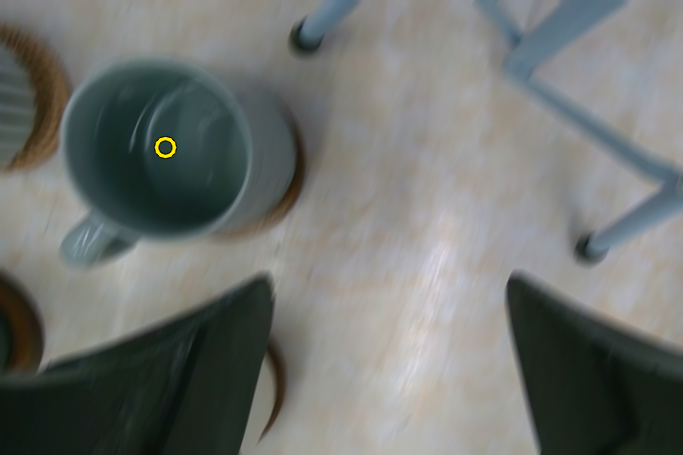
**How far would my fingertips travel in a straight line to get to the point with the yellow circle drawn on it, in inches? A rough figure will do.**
Roughly 8 inches

